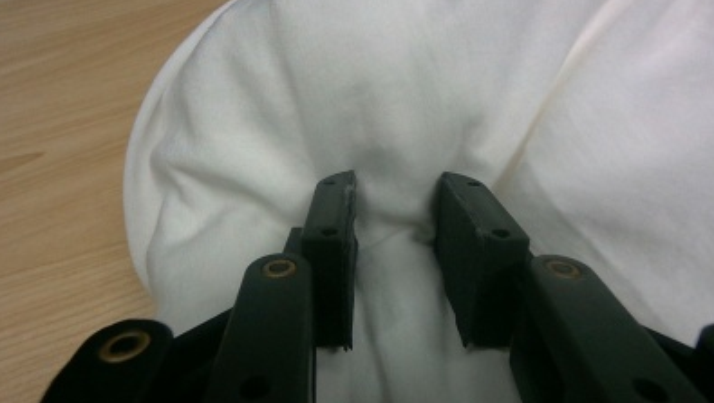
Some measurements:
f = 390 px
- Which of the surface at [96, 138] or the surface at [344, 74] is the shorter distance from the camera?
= surface at [344, 74]
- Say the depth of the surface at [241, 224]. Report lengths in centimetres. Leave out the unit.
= 11.1
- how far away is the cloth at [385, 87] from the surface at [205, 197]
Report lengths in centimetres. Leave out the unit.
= 6.1
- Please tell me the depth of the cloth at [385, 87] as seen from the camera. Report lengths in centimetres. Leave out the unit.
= 10.7
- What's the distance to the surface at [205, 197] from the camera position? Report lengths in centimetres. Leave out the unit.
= 11.5
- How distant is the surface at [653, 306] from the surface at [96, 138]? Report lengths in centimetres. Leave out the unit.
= 22.5
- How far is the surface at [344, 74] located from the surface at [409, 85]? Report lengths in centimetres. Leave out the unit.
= 1.8
